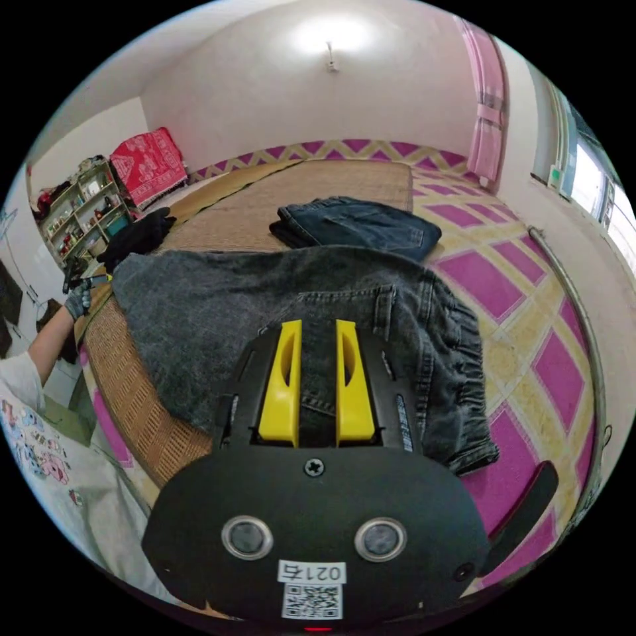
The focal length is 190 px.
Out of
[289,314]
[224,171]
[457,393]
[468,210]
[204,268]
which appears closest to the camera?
[457,393]

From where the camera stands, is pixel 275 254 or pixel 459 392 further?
pixel 275 254

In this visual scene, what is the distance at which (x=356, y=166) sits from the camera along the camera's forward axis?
984 mm

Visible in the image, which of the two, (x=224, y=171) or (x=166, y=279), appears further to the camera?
(x=224, y=171)

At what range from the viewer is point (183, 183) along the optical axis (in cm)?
174.8

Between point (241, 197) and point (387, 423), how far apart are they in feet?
3.44

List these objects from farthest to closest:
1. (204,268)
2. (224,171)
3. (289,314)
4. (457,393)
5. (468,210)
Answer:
1. (224,171)
2. (468,210)
3. (204,268)
4. (289,314)
5. (457,393)

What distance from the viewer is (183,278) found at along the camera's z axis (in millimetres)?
384

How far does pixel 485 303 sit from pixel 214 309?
1.675 ft

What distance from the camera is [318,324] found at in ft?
0.83

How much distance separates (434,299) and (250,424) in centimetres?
24.7

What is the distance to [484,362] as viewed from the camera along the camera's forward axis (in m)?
0.21

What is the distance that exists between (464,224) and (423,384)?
0.61 metres

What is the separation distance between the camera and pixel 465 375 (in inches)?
6.89

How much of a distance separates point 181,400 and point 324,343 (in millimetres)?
213

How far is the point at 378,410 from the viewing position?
66 millimetres

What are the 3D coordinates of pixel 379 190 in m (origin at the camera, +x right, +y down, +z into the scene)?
(0.243, -0.543, 0.637)

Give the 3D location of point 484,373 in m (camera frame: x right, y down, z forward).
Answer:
(0.233, 0.073, 0.198)

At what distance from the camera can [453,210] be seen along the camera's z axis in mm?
530

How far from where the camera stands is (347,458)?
46 millimetres

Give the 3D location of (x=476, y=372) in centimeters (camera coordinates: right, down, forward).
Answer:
(19.4, 6.2, 18.0)

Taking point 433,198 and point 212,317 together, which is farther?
point 433,198

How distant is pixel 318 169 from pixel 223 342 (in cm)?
123.3
